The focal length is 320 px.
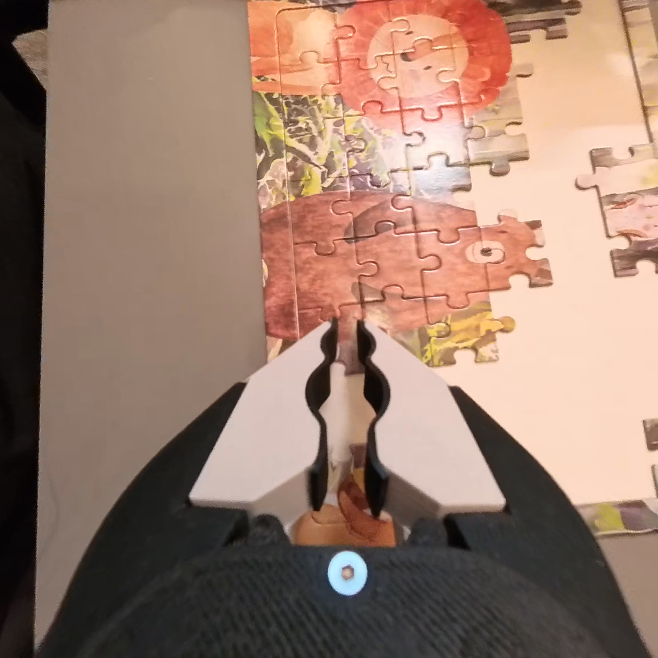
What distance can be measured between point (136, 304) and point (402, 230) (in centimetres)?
14.0

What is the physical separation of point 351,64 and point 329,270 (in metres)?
0.118

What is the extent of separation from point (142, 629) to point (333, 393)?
114 mm

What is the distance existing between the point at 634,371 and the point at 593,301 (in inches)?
1.48

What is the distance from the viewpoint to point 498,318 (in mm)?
152

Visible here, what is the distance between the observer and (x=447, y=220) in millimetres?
164

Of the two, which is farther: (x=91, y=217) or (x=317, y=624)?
(x=91, y=217)

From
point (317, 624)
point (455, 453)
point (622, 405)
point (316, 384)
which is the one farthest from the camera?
point (622, 405)

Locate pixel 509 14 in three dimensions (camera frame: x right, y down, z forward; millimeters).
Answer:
(100, -171, 183)

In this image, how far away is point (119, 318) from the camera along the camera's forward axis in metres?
0.171

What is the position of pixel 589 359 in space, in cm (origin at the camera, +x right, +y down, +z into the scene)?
(12.5, 1.5, 14.4)

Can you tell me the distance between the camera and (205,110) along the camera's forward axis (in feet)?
0.620

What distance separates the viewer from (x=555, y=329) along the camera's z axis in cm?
14.8

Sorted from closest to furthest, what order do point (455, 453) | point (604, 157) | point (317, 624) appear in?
point (317, 624)
point (455, 453)
point (604, 157)

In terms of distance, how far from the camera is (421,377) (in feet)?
0.311

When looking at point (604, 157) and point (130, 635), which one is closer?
point (130, 635)

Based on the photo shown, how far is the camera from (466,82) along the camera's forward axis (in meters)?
0.178

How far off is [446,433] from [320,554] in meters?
0.041

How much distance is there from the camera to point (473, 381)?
148 mm

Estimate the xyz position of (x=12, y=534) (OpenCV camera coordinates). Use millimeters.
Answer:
(-155, 102, 162)

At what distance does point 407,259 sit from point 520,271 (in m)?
0.056

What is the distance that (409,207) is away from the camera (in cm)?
16.8
